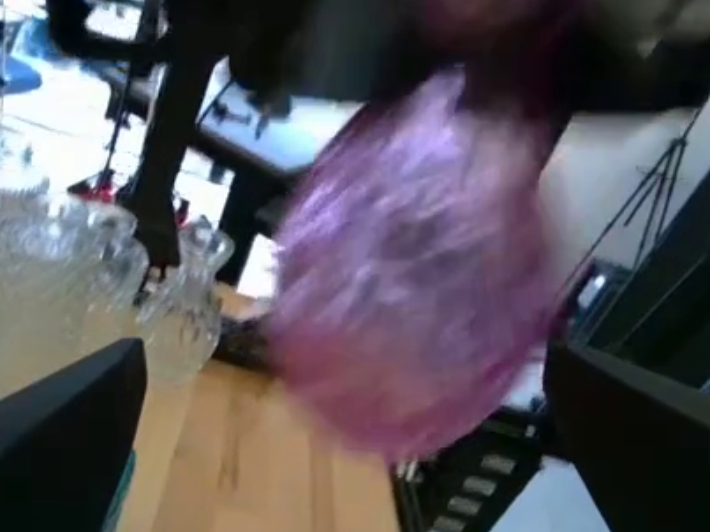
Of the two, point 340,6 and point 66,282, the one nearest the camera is point 340,6.
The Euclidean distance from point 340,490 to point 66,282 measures 38.7 centimetres.
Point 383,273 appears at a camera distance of 10.5 centimetres.
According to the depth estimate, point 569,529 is 197.5 centimetres from the camera.
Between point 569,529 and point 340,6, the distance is 220.7 centimetres.
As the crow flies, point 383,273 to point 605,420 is 4.2 centimetres.
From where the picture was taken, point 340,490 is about 59.1 centimetres away.
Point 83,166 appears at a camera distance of 278.6 centimetres.
